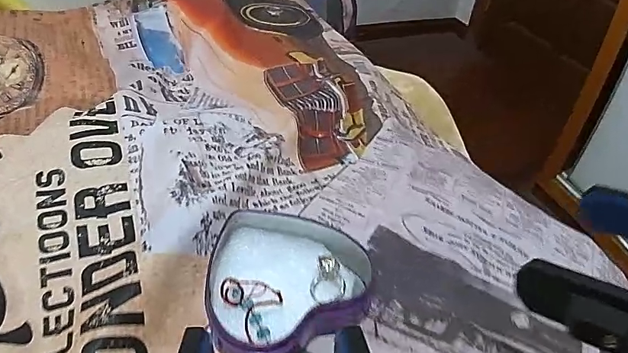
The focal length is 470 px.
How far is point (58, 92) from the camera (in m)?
0.491
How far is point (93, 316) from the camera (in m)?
0.255
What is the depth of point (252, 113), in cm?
44.2
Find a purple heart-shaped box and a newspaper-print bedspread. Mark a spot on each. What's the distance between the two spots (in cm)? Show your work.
Purple heart-shaped box: at (323, 319), depth ~ 26.3 cm
Newspaper-print bedspread: at (30, 188), depth ~ 31.5 cm
Difference in the image plane ~ 22.4 cm
Depth difference = 31.5 - 26.3 = 5.2 cm
Straight-line distance = sqrt(difference in the image plane**2 + depth difference**2) = sqrt(22.4**2 + 5.2**2) = 23.0 cm
